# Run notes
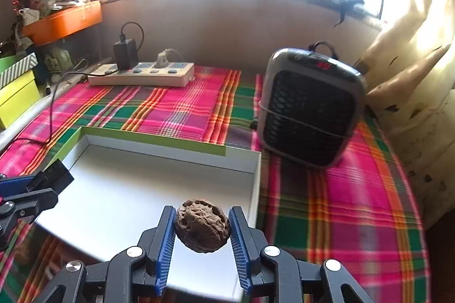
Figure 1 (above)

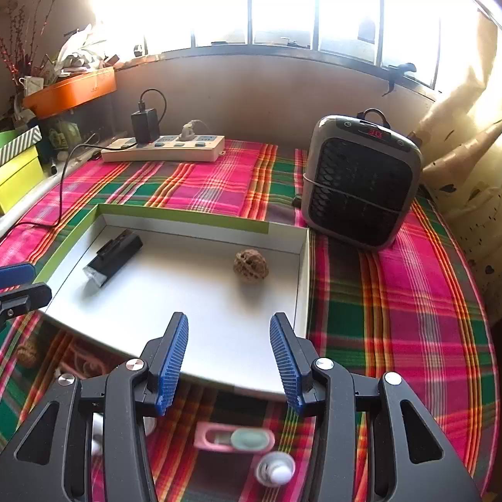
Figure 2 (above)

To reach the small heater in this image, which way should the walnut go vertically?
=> up
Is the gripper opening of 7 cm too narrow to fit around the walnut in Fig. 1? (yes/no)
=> no
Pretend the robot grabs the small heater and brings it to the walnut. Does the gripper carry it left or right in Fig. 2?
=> left
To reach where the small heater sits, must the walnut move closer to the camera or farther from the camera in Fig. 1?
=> farther
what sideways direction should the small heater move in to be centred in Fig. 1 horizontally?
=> left
